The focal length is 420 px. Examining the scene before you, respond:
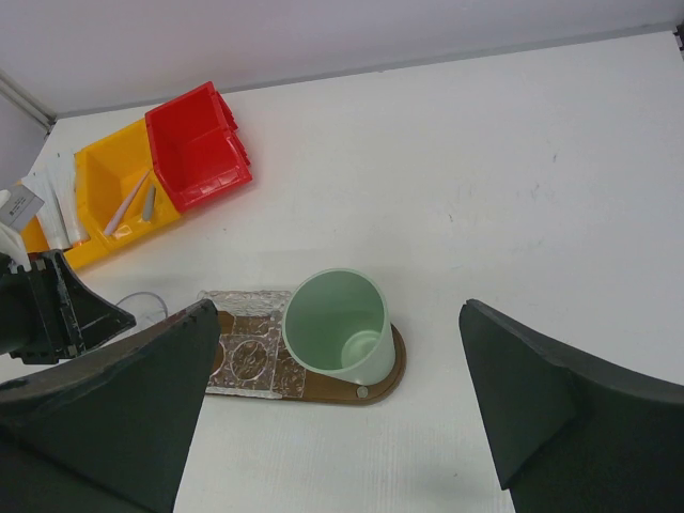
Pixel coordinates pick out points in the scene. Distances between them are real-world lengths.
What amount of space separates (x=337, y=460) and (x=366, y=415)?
0.053 metres

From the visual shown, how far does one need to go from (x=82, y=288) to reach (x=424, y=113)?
487mm

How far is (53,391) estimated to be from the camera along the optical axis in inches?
2.66

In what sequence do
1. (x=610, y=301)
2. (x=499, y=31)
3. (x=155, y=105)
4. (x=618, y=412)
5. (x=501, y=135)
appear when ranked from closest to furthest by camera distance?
(x=618, y=412) < (x=610, y=301) < (x=501, y=135) < (x=499, y=31) < (x=155, y=105)

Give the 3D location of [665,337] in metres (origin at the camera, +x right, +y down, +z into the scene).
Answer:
(0.309, 0.075, 0.394)

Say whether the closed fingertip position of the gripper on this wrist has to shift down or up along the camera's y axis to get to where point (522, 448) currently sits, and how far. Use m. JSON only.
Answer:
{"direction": "down", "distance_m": 0.028}

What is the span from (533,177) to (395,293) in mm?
224

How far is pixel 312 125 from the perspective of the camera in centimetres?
65.7

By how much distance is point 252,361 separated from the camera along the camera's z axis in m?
0.466

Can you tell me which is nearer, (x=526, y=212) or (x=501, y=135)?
(x=526, y=212)

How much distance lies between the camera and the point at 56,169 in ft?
2.130

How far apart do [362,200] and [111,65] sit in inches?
22.63

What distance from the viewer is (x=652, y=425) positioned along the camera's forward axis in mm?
58

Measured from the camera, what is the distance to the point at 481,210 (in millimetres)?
509

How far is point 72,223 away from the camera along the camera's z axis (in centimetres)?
63.5

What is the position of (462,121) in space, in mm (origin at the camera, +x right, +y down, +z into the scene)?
(166, -193, 580)

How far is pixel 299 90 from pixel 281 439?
0.547 meters

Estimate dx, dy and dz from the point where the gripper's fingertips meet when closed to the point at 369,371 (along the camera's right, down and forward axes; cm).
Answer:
(2.3, 7.6, 19.6)

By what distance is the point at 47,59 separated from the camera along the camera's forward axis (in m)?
0.768

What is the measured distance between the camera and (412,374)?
441 millimetres

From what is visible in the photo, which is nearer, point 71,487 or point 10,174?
point 71,487

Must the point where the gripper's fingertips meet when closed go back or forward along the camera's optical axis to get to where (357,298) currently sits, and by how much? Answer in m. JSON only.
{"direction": "forward", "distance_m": 0.230}

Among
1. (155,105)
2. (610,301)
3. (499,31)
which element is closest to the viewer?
(610,301)

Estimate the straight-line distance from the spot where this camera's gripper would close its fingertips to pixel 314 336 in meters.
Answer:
0.240

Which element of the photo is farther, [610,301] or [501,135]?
[501,135]

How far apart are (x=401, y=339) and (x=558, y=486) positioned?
365mm

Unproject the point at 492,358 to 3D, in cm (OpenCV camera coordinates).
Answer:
(4.3, 2.9, 11.9)
